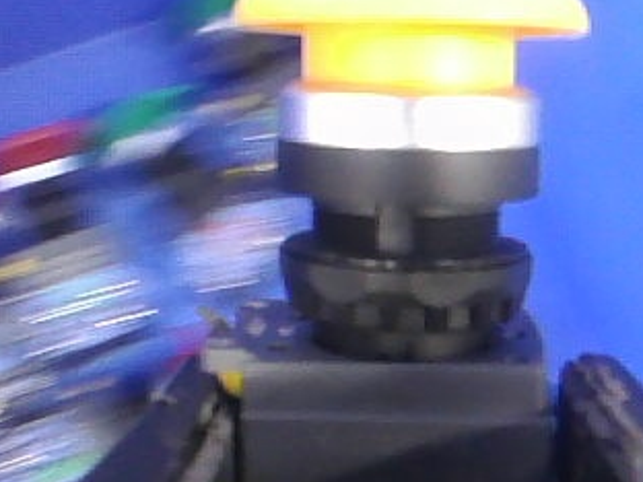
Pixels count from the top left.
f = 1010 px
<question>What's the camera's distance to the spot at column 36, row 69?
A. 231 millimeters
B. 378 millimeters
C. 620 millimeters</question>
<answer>B.</answer>
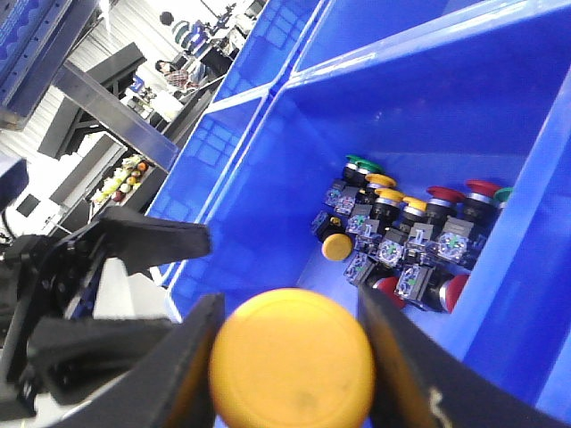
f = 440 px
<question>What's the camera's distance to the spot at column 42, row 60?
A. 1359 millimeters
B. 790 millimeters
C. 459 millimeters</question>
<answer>B.</answer>
